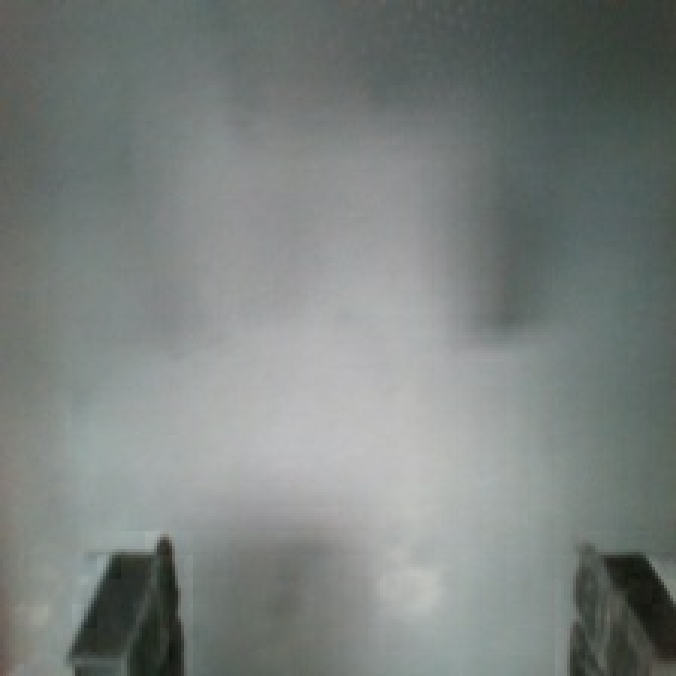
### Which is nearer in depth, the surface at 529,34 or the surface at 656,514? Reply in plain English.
Pretty sure it's the surface at 529,34.

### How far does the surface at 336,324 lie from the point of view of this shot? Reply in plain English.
About 10.9cm from the camera.

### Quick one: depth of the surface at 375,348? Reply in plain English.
11.0cm.

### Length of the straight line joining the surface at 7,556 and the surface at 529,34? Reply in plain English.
The distance is about 14.1cm.

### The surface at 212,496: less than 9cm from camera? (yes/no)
no

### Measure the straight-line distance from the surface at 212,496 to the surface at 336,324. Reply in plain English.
That's roughly 4.0cm.

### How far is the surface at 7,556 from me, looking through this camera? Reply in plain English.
12.0cm or so.

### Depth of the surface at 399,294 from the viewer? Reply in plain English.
Approximately 10.7cm.

